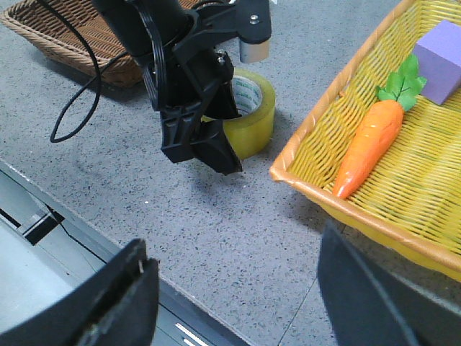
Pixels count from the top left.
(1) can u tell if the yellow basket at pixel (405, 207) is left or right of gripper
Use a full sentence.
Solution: From the hand's current position, the yellow basket at pixel (405, 207) is to the right.
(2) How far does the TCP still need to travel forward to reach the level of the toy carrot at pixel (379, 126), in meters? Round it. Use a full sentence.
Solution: The fingertips would draw level with the toy carrot at pixel (379, 126) after a forward move of 0.26 m.
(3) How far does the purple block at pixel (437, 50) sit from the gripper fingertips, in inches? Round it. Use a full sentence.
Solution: The gap from the gripper tips to the purple block at pixel (437, 50) is around 15 in.
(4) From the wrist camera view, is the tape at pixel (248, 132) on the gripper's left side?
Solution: no
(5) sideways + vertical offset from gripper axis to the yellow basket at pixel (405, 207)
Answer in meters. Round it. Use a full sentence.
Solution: To line the gripper up with the yellow basket at pixel (405, 207) in its own frame, it should move 0.16 m to the right and 0.09 m down.
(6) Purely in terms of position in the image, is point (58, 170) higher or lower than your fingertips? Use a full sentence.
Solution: Point (58, 170) is higher in the image.
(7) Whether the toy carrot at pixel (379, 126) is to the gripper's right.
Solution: yes
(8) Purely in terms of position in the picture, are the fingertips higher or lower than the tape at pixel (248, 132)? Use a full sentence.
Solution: In the picture, the fingertips appear lower than the tape at pixel (248, 132).
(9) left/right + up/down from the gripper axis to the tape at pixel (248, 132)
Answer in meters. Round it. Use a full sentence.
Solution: The in-plane displacement from the gripper axis to the tape at pixel (248, 132) amounts to 0.02 m to the right and 0.03 m down.
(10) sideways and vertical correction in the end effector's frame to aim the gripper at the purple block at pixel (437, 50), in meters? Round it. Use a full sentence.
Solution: To line the gripper up with the purple block at pixel (437, 50) in its own frame, it should move 0.22 m to the right and 0.05 m up.
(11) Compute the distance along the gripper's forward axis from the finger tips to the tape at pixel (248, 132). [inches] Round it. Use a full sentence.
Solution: Along the gripper's pointing direction, the tape at pixel (248, 132) lies ahead of the fingertips by 10 in.
